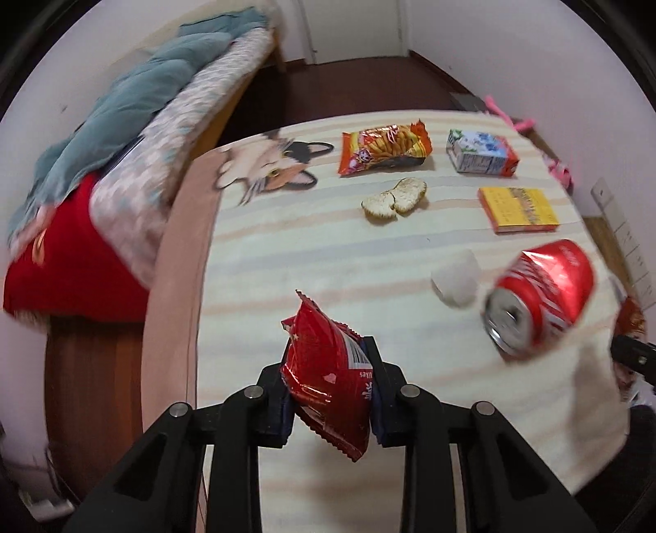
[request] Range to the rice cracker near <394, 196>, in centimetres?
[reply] 24.2 centimetres.
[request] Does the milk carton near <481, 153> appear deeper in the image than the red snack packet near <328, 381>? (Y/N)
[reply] Y.
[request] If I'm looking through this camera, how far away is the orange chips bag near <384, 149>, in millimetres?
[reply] 242 millimetres.
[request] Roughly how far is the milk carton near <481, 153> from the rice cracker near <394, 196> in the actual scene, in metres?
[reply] 0.122 metres.
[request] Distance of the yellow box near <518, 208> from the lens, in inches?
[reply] 8.1 inches.
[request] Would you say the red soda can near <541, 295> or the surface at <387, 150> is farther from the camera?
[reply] The surface at <387, 150>.
